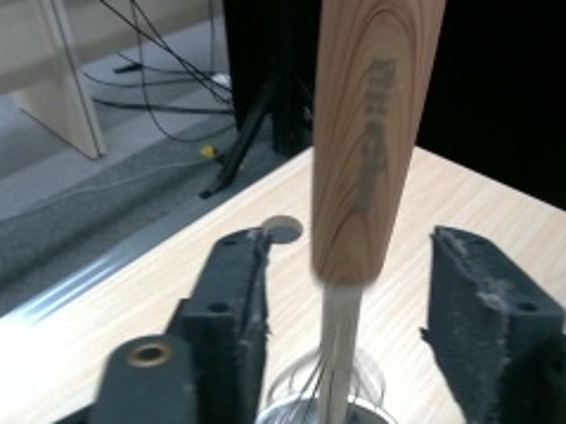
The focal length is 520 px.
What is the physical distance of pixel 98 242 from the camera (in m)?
1.489

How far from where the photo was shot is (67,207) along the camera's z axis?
160.3 centimetres

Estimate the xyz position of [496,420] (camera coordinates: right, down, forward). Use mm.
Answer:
(32, 32, 75)

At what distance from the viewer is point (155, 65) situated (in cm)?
226.7

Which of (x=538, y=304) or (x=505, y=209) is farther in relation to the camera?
(x=505, y=209)

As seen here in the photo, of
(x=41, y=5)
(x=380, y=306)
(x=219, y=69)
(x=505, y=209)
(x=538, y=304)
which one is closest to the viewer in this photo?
(x=538, y=304)

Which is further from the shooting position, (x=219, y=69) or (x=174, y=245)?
(x=219, y=69)

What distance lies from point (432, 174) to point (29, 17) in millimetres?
1246

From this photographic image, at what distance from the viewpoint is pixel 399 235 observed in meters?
0.586

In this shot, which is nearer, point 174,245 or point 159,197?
point 174,245

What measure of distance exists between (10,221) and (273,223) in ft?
4.065

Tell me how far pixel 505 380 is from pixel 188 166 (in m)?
1.726

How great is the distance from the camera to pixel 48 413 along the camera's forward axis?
0.431 meters

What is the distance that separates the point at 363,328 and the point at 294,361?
0.077 meters

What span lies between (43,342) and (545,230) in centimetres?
55.2

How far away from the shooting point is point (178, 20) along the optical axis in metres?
1.762

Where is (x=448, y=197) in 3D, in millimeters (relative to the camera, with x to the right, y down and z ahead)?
(209, -18, 637)

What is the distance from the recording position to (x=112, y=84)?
7.150ft

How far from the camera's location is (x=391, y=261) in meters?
0.554

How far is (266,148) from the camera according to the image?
1835mm

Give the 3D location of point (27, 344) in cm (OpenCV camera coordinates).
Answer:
(-23.7, 12.4, 48.4)

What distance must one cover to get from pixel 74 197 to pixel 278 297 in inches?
50.90

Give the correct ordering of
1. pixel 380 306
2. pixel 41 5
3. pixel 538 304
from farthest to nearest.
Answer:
1. pixel 41 5
2. pixel 380 306
3. pixel 538 304
